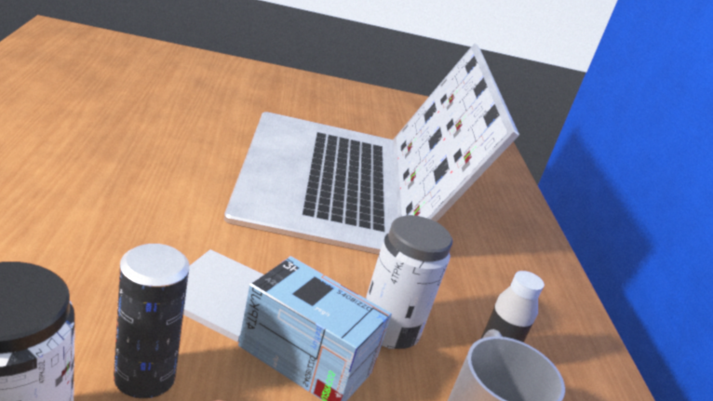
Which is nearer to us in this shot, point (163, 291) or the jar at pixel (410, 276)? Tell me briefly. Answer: Should be point (163, 291).
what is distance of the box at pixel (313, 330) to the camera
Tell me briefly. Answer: About 58.9cm.
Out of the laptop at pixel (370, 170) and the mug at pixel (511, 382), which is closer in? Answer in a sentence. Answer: The mug is closest.
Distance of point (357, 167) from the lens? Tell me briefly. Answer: Approximately 101.6cm.
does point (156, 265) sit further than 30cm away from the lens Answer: yes
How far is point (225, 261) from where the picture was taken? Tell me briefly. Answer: Roughly 74.6cm.
